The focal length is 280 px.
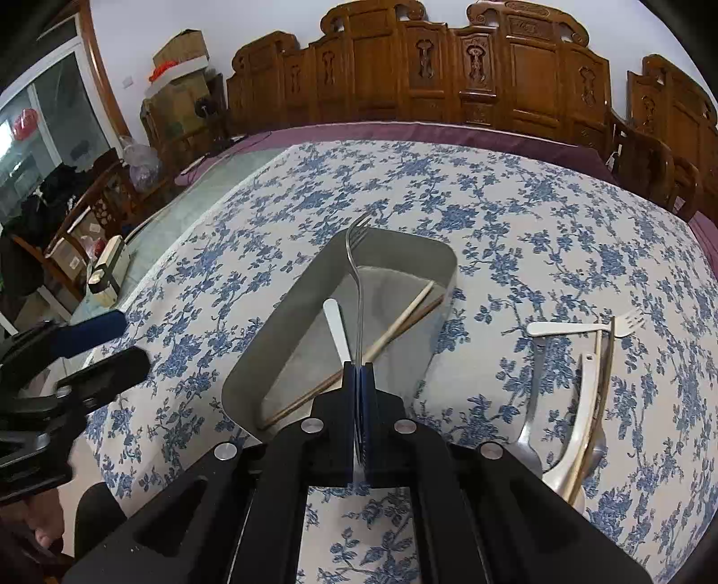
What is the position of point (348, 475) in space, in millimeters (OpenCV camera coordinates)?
(-2, 48, 66)

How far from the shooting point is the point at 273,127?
1.332 meters

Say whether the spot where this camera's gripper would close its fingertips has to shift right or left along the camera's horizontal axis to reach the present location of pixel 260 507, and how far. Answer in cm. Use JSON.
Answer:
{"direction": "left", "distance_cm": 2.3}

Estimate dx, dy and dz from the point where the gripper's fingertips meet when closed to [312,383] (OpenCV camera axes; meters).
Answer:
(-0.040, 0.032, 0.099)

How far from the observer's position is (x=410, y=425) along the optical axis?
0.081 metres

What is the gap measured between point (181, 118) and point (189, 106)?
0.335 feet

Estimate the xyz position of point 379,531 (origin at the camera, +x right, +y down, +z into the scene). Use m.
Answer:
(0.015, 0.160, 0.145)

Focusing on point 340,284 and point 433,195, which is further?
point 433,195

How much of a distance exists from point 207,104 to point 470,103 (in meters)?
1.422

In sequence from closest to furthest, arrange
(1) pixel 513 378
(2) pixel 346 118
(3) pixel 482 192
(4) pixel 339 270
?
(1) pixel 513 378 < (4) pixel 339 270 < (3) pixel 482 192 < (2) pixel 346 118

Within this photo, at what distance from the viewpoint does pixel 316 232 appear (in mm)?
367

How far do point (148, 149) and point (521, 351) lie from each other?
6.641 ft

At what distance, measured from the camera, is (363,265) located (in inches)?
11.71

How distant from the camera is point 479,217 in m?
0.330

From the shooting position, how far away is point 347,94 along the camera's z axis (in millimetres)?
1053

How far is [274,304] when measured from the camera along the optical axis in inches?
11.58

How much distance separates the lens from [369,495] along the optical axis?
164 mm

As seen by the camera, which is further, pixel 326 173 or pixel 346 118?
pixel 346 118

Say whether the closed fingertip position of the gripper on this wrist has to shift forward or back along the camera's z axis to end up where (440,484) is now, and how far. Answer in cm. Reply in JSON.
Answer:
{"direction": "back", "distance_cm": 7.4}

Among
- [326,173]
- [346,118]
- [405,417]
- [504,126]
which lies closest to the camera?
[405,417]

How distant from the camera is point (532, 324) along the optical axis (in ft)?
0.709

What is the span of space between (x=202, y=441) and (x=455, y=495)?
0.244 metres

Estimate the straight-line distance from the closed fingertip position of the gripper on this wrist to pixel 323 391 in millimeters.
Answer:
104

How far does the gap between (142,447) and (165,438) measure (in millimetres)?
44

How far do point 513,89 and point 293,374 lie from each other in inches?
48.61

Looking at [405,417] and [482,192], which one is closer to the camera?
[405,417]

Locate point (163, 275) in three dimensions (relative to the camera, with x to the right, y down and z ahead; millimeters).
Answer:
(-333, -47, 388)
